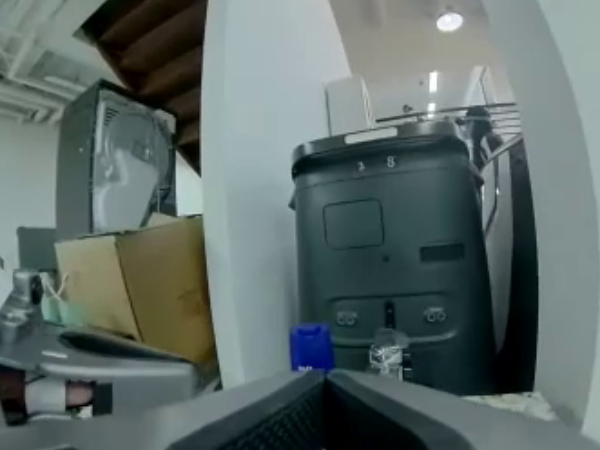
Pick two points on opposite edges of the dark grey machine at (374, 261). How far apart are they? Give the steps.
Actual size ≈ 51.6 cm
Edges: (297, 266), (484, 255)
Size in the image = √((484 - 297)² + (266 - 255)²) = 187 px
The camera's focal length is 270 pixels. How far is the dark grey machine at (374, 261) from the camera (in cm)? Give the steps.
Depth = focal length × actual size / size in the image = 270 × 51.6 / 187 = 74.5 cm
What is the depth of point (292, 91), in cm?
126.2
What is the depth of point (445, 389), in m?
0.65
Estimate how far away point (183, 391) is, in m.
0.14
